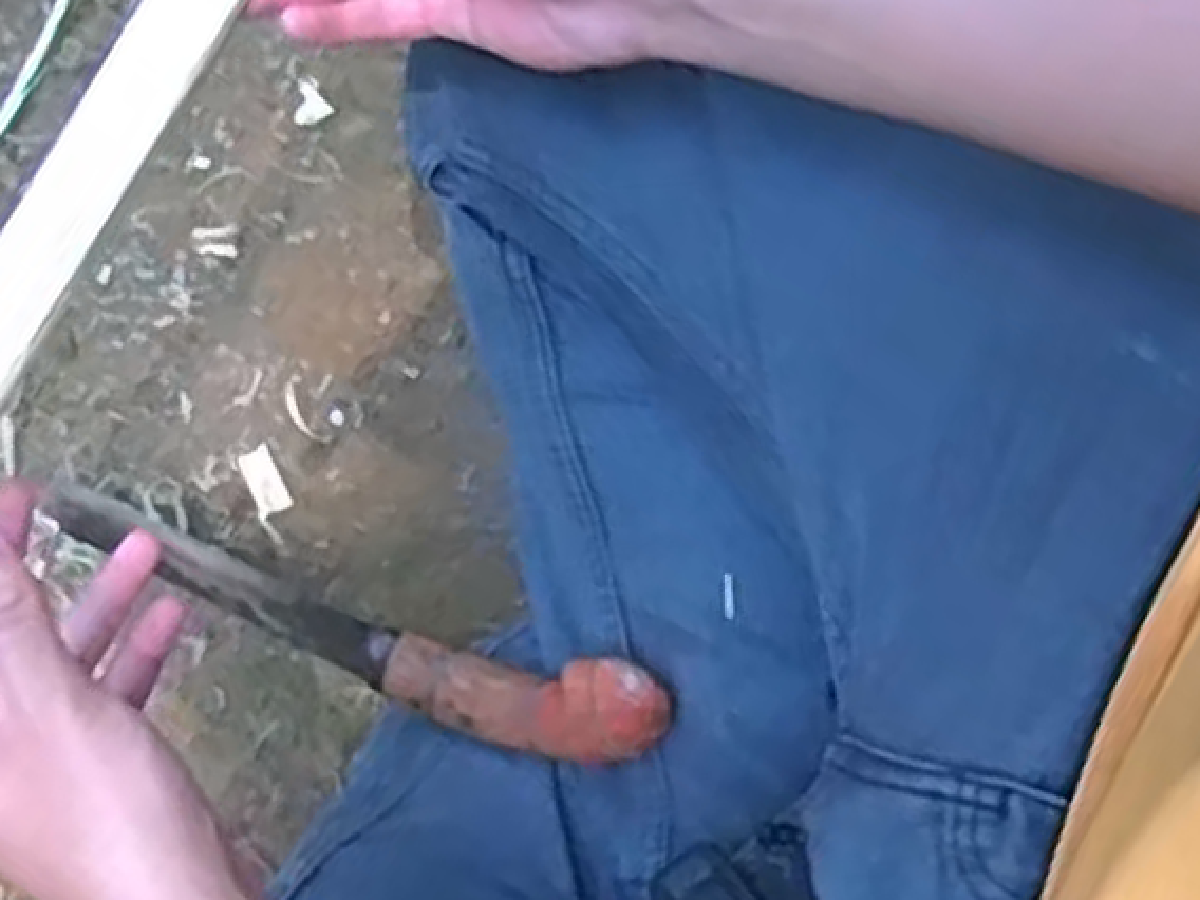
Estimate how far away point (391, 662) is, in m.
0.621
